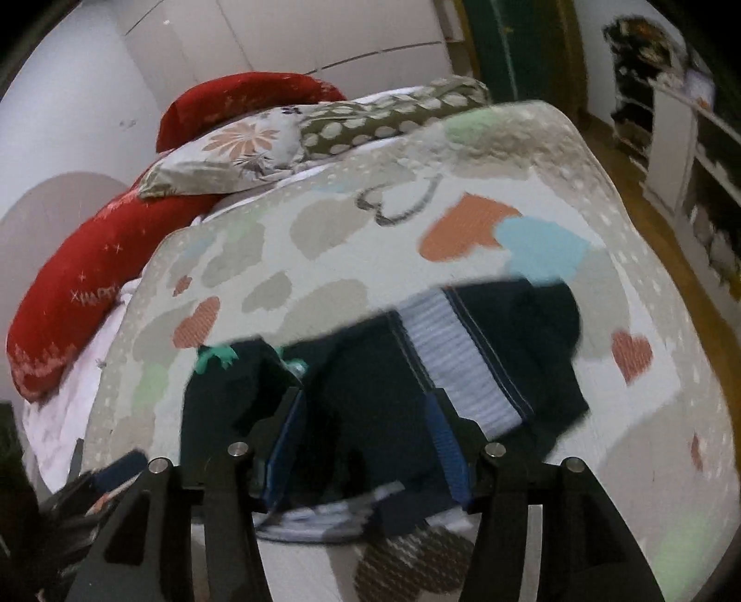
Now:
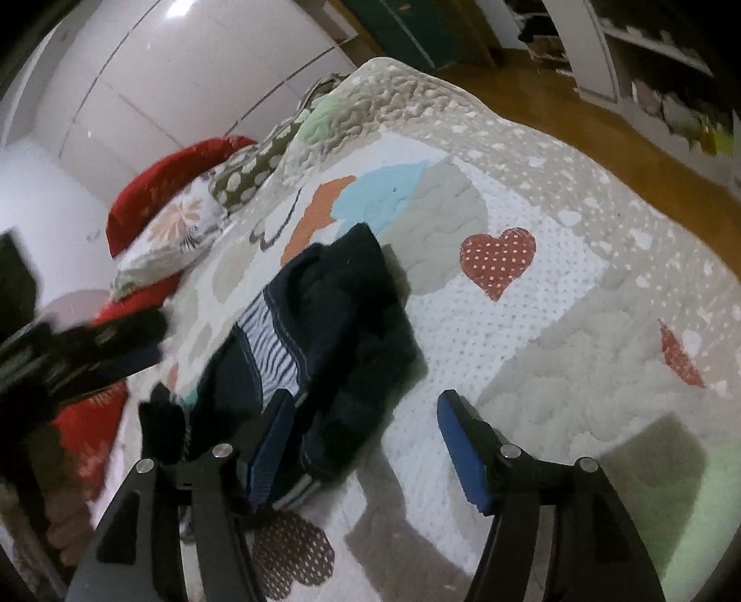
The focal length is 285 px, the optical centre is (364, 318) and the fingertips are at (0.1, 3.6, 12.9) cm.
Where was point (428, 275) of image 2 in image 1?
[590, 346]
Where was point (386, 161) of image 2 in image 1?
[551, 216]
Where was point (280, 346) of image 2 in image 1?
[480, 367]
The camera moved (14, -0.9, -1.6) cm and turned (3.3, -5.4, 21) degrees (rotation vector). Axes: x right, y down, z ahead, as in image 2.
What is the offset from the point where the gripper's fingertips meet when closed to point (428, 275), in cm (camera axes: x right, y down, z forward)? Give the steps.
In image 1: (590, 346)
Lens distortion: too large to triangulate
Estimated depth: about 15.8 cm
Right of the camera = (x - centre x) * depth / focal length = (428 - 364) * 15.8 / 285 = 3.5 cm
Down from the camera = (y - centre y) * depth / focal length = (275 - 318) * 15.8 / 285 = -2.4 cm
From the fingertips = (right, down, depth) - fingertips = (3.5, -2.4, 15.8) - (0.1, 3.6, 12.9) = (3.4, -6.0, 2.9) cm
Is that point where the fingertips would close? no
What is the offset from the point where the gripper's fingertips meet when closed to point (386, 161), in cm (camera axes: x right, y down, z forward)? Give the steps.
In image 1: (551, 216)
Lens distortion: too large to triangulate
Estimated depth: about 23.2 cm
Right of the camera: about 1.9 cm
Down from the camera: about -14.3 cm
From the fingertips = (right, down, depth) - fingertips = (1.9, -14.3, 23.2) - (0.1, 3.6, 12.9) = (1.8, -17.9, 10.3) cm
Is that point where the fingertips would close? no
